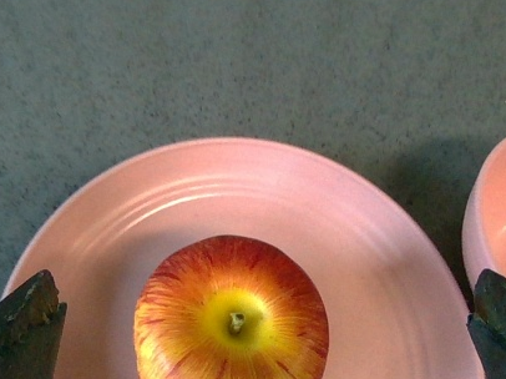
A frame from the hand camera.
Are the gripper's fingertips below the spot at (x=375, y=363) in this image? no
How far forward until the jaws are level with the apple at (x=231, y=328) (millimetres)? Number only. 38
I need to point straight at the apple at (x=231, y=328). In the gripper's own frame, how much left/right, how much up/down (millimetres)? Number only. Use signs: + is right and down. [-3, 56]
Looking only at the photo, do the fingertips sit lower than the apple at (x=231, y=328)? no
